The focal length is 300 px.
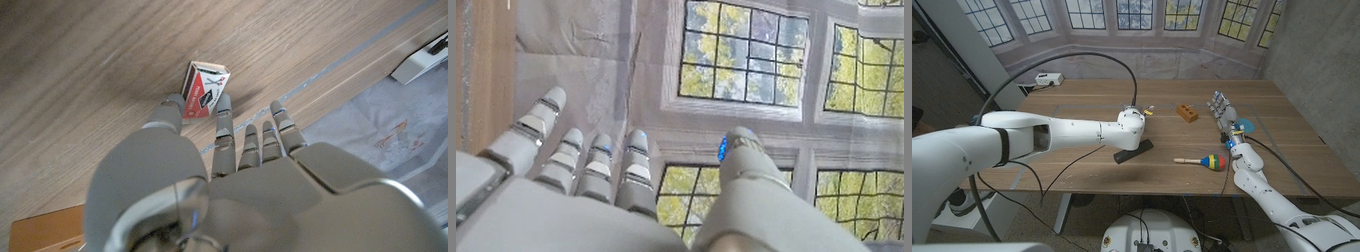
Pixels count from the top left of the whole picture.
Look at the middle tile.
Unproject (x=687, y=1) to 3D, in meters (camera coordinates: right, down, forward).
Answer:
(0.007, -0.206, 0.555)

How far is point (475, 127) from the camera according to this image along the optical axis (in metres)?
0.25

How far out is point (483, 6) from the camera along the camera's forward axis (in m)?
0.26

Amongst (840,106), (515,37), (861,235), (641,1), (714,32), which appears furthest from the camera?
(861,235)

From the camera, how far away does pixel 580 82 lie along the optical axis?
0.49 m

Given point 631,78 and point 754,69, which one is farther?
point 754,69

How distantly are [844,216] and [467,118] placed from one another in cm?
77.8

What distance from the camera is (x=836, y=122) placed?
72.6 cm

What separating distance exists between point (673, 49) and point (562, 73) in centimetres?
20.2

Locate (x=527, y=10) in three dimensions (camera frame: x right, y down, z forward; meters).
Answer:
(-0.257, -0.182, 0.463)

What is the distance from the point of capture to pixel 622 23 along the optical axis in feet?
1.69

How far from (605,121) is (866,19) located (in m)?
0.65

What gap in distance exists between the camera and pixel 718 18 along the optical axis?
580 mm

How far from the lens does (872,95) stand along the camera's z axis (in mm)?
812

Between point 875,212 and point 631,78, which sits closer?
point 631,78

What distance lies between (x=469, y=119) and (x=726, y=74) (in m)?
0.46

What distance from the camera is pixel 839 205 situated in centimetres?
74.8

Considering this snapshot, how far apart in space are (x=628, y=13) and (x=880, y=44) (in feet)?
1.99

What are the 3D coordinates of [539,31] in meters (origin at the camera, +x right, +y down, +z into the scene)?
(-0.239, -0.150, 0.471)

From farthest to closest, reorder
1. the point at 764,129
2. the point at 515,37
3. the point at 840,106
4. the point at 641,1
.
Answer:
the point at 840,106 > the point at 764,129 > the point at 641,1 > the point at 515,37

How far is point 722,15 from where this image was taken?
58.4cm

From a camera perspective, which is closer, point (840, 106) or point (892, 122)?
point (840, 106)

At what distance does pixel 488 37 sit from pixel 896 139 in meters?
0.89
